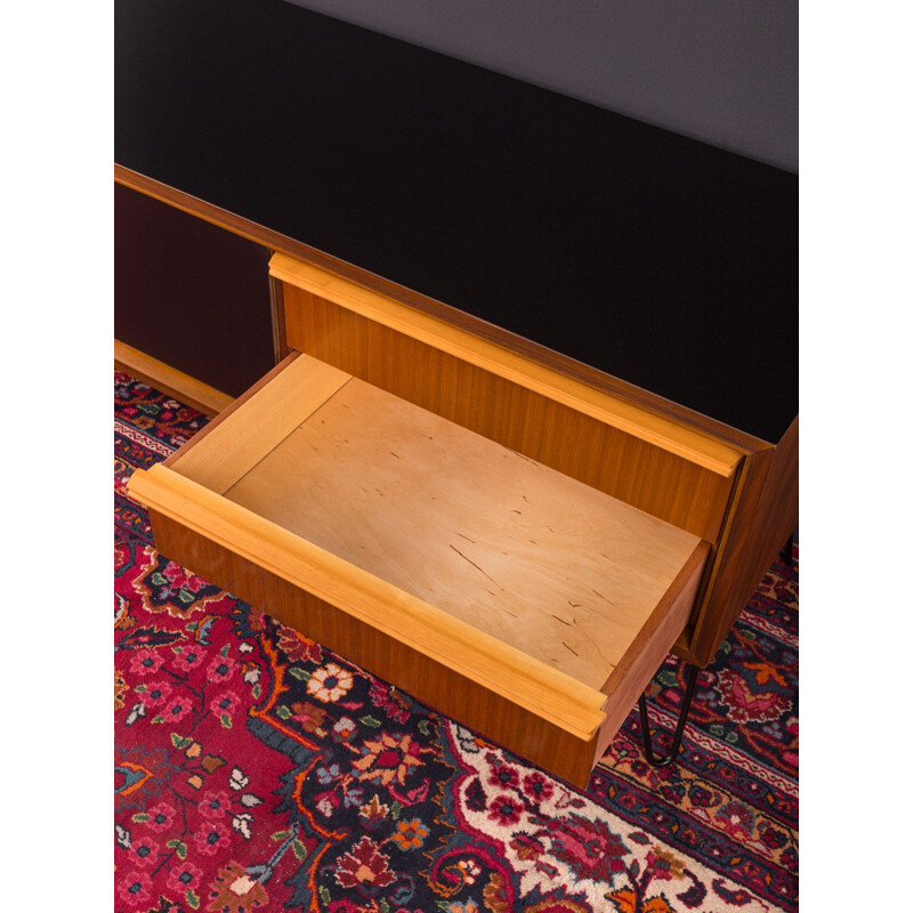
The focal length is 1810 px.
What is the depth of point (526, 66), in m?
2.08
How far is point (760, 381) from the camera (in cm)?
199.0
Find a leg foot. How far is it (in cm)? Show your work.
Location: (678, 727)
Opposite edges: (649, 762), (694, 665)
Span in pixels = sqrt((694 - 649)^2 + (762 - 665)^2) = 107 px
True span ≈ 14.0 cm
Distance from the camera = focal length * true span / span in pixels = 1810 * 14.0 / 107 = 236.8 cm
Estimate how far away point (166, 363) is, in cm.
268.2
